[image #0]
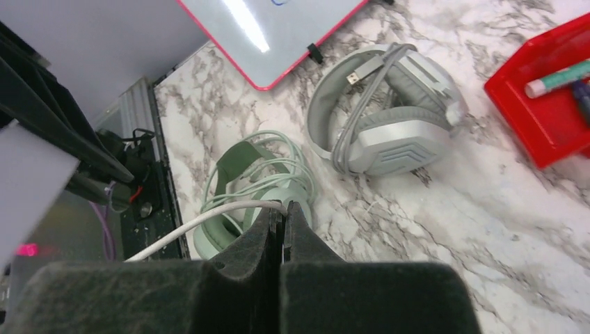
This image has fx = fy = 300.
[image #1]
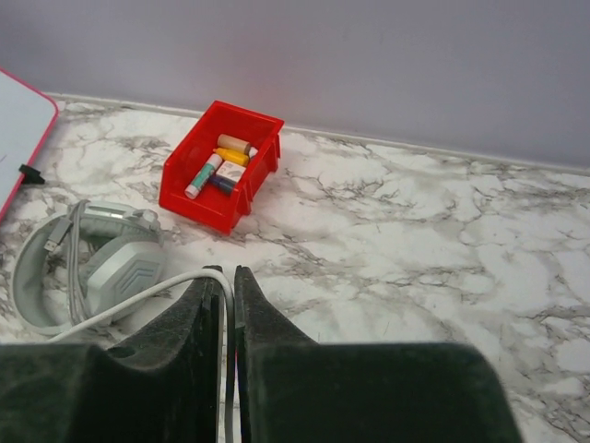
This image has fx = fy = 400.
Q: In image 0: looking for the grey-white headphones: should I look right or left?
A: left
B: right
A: B
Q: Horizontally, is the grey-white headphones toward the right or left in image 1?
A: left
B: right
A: A
